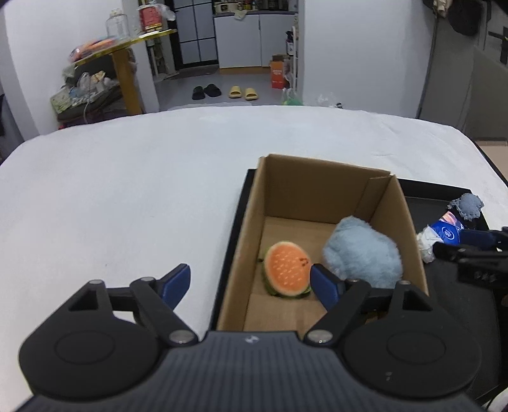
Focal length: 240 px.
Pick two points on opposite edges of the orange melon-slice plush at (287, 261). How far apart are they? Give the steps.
True size: about 5.9 cm
Edge pixels: (285, 297), (289, 241)
Size in pixels = sqrt((289 - 285)^2 + (297 - 241)^2) = 56 px
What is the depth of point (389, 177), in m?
0.233
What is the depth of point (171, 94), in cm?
211.5
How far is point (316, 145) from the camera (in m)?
0.462
